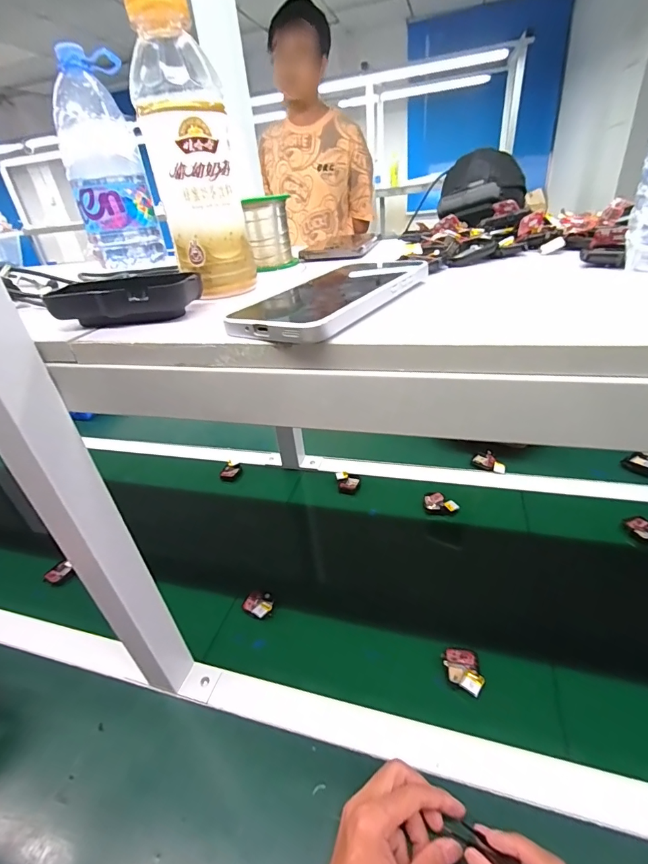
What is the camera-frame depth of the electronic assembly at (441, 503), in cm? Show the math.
Opposite edges: (422, 505), (459, 506)
Actual size parallel to the image plane ≈ 6.3 cm
Size in the image = √((459 − 422)² + (506 − 505)²) = 37 px
Focal length ≈ 400 px
Distance = focal length × actual size / size in the image = 400 × 6.3 / 37 = 68.1 cm
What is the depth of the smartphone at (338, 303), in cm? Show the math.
Opposite edges: (242, 338), (424, 262)
Actual size parallel to the image plane ≈ 13.3 cm
Size in the image = √((424 − 242)² + (338 − 262)²) = 197 px
Distance = focal length × actual size / size in the image = 400 × 13.3 / 197 = 27.0 cm
